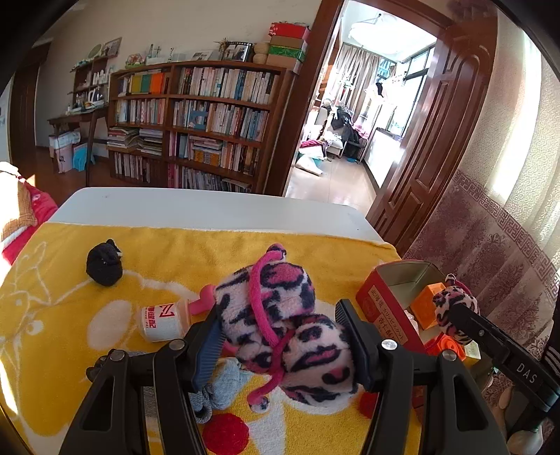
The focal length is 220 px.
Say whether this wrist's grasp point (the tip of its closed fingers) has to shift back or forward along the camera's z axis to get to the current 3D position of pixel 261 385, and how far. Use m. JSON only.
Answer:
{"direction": "forward", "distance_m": 0.052}

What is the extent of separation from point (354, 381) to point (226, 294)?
7.0 centimetres

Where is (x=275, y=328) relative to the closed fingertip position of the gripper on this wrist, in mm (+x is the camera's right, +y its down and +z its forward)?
(-3, 0, -43)

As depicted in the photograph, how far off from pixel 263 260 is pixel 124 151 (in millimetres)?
2071

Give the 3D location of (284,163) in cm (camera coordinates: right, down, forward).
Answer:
(0.2, -60.9, 149.1)

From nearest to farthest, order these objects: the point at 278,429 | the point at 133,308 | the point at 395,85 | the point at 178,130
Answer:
the point at 278,429 → the point at 133,308 → the point at 178,130 → the point at 395,85

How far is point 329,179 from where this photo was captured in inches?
116.07

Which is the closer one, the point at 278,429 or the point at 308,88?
the point at 278,429

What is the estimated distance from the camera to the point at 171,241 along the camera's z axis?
1.011ft

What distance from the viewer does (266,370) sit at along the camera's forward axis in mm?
81

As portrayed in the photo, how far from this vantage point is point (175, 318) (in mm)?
181

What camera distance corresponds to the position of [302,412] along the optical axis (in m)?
0.166

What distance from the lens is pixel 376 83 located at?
2.191 m

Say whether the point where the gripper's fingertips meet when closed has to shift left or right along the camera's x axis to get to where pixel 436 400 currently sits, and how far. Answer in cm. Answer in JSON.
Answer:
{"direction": "right", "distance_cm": 5.3}

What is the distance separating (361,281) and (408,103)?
3.663m

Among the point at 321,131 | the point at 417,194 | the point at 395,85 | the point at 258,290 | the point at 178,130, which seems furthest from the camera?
the point at 321,131

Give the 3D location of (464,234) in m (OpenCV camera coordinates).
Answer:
(0.676, -0.045, 0.597)

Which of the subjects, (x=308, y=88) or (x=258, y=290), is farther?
(x=308, y=88)

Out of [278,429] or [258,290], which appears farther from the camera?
[278,429]

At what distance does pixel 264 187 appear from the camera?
1596 mm

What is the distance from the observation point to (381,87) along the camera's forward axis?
208.3 centimetres

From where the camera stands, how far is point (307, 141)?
2.994 meters

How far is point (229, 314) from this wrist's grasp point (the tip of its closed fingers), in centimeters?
4.6

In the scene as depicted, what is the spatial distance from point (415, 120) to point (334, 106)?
9.744ft

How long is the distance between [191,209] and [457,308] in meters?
0.440

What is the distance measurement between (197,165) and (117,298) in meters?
1.451

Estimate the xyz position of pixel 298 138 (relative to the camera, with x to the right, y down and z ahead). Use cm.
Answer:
(10.5, -75.9, 136.9)
